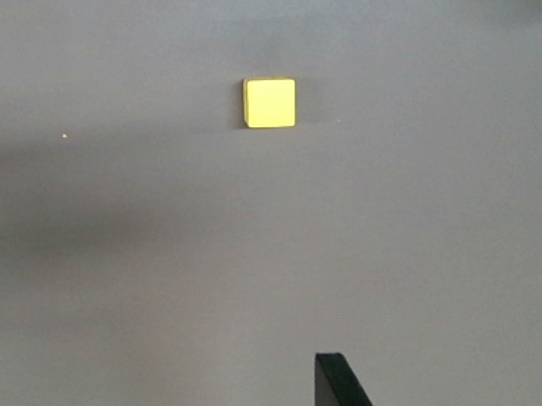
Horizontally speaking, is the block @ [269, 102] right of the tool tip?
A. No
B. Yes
B
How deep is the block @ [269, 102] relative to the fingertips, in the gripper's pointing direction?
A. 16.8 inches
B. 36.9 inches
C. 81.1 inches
A
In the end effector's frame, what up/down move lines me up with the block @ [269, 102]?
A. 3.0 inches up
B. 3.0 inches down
A
